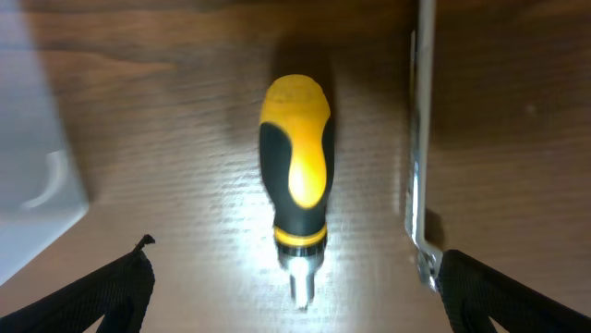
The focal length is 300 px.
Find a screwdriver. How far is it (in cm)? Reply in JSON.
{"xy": [296, 129], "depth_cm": 10.3}
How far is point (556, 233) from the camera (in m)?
0.140
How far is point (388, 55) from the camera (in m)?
0.120
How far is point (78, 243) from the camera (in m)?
0.163
